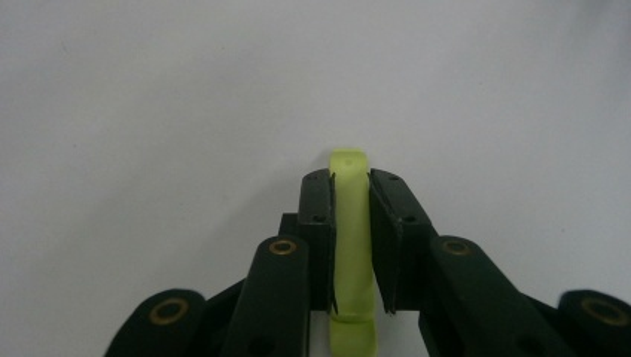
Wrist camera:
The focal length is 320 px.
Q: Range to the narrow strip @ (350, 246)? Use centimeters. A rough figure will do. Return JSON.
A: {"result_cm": 8}
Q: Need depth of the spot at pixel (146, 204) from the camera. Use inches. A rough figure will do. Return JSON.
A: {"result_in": 4}
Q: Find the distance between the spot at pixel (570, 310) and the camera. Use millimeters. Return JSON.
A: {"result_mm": 56}
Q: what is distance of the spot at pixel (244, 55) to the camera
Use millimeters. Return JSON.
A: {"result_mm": 137}
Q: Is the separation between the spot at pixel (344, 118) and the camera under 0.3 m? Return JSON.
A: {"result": true}
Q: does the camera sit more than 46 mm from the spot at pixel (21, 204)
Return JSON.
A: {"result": true}
